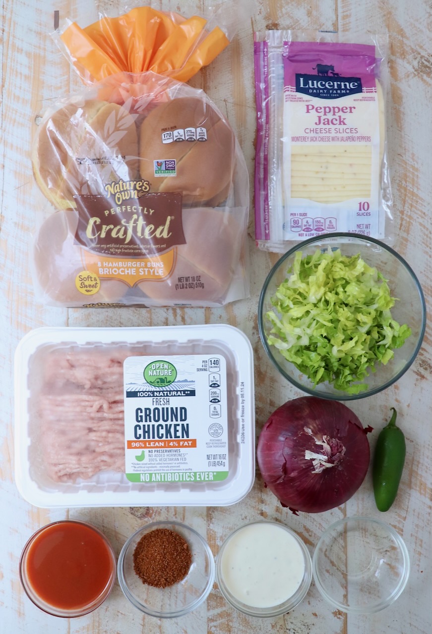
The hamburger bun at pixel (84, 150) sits 63.1 centimeters from the camera.
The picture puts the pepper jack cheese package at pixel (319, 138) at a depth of 67.5 centimeters.
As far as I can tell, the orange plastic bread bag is 63.5 centimeters from the camera.
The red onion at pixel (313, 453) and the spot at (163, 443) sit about 13.3 centimeters from each other.
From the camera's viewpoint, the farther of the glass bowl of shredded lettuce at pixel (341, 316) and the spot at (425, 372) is the spot at (425, 372).
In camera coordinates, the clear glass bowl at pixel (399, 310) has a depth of 64.8 centimeters.
